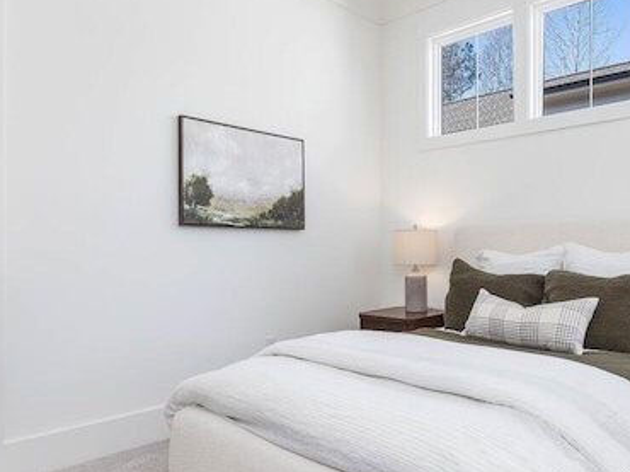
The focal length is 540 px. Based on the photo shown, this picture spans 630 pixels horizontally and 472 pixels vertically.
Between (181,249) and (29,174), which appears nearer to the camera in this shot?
(29,174)

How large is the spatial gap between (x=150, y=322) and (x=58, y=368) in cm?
49

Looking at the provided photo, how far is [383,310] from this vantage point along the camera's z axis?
3.82m

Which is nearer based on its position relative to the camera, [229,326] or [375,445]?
[375,445]

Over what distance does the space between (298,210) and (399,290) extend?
1.11 metres

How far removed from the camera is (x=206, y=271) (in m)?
3.38

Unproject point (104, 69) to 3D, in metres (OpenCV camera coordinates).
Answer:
(-1.06, -0.86, 3.01)

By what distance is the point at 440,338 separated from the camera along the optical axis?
2524 mm

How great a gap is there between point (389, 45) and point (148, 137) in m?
2.20

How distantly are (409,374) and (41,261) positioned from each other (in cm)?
196

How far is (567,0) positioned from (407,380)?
9.41ft

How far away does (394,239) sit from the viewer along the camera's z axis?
3.81 meters

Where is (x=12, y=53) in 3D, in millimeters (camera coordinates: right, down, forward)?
(-1348, -828, 2736)

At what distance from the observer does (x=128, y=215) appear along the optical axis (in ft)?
10.1

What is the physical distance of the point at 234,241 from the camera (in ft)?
11.5

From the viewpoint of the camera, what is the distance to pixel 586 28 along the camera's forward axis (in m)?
3.22

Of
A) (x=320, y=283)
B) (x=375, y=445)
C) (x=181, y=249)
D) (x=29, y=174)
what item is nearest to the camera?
(x=375, y=445)

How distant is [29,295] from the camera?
2.76 metres

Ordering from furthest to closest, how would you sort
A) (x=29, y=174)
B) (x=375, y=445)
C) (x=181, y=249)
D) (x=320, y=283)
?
(x=320, y=283) → (x=181, y=249) → (x=29, y=174) → (x=375, y=445)

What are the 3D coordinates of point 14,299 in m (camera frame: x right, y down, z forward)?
(-1.35, 0.29, 2.72)

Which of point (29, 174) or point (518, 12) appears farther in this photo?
point (518, 12)

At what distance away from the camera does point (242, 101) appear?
355 centimetres

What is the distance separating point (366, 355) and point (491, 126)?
2.34 meters
